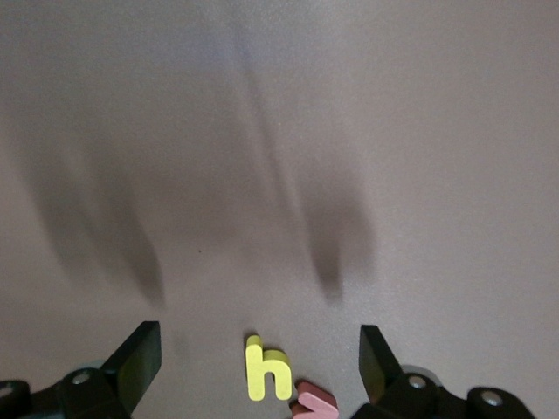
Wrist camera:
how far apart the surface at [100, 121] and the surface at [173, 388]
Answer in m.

I'd say 0.144 meters.

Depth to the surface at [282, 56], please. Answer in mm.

Around 153 millimeters.

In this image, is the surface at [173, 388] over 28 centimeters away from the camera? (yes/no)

no

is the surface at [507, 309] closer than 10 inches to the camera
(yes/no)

yes

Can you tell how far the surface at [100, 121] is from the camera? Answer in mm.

It's roughly 157 millimeters from the lens.

